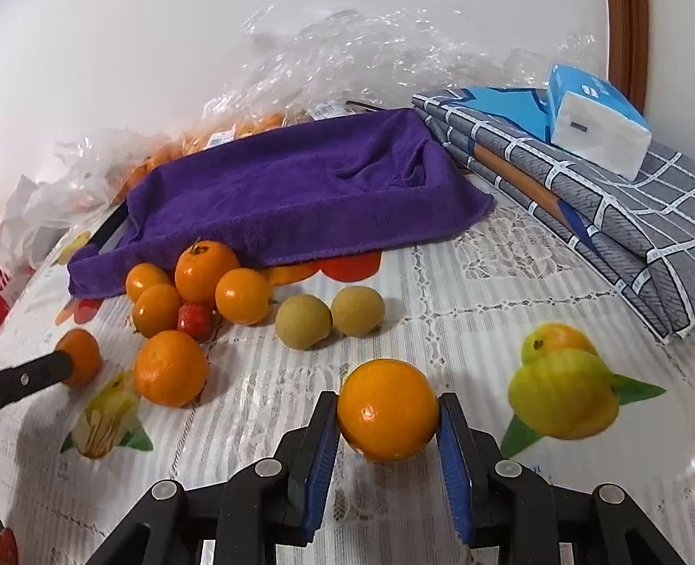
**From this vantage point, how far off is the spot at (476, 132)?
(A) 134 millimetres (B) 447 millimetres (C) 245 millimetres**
C

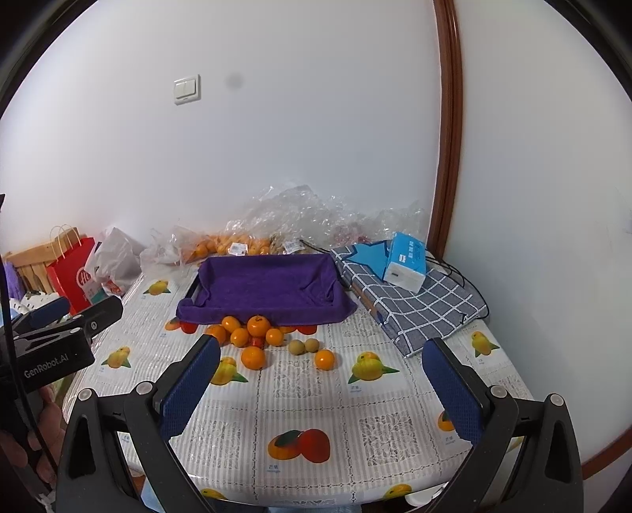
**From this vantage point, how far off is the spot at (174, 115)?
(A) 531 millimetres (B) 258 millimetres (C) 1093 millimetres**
A

